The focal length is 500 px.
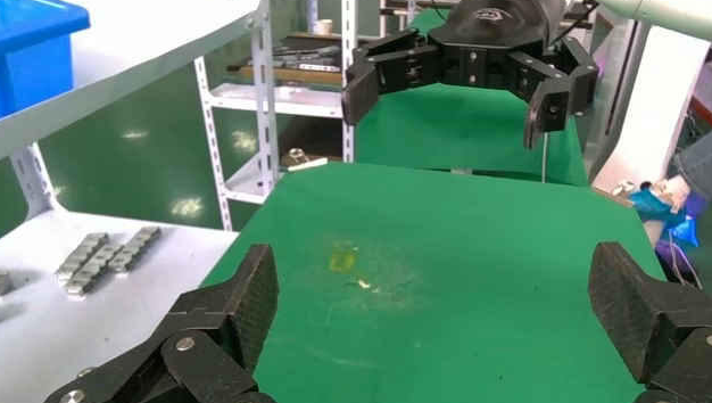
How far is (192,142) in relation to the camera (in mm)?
2896

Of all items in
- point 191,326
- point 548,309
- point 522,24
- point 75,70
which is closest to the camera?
point 191,326

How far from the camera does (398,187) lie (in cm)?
85.5

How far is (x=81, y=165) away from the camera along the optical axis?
104.99 inches

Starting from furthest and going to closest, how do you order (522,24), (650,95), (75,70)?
(650,95), (75,70), (522,24)

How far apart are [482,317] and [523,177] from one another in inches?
40.97

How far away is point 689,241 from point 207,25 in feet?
7.16

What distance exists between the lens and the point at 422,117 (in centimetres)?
144.1

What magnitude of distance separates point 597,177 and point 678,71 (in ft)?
1.65

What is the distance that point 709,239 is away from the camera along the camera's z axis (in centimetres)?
229.9

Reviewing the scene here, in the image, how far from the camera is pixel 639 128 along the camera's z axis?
1806 millimetres

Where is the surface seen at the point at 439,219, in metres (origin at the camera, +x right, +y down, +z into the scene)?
(0.133, 0.028, 0.772)

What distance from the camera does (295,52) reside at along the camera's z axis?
1.74 metres

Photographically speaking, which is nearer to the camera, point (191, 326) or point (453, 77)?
point (191, 326)

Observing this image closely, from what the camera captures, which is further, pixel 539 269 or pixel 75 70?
pixel 539 269

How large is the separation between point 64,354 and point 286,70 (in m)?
1.13

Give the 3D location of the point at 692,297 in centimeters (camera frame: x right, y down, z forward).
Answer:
(8.4, 2.4, 11.5)

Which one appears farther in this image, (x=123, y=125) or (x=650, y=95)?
(x=123, y=125)

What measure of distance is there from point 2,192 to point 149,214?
2.350ft

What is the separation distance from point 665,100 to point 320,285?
1.66 meters

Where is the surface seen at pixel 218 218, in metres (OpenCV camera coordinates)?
(-0.611, 0.077, 2.286)

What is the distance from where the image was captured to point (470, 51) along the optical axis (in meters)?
0.33

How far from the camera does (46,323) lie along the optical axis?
71.7 cm
